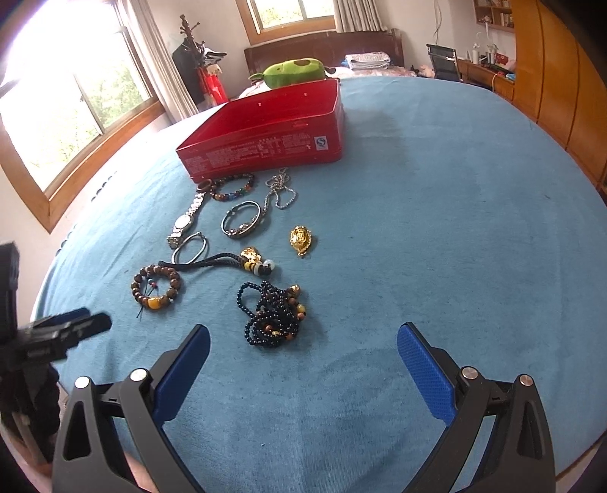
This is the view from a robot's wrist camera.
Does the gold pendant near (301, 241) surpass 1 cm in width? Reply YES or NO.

YES.

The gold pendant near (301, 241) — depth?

~8.3 in.

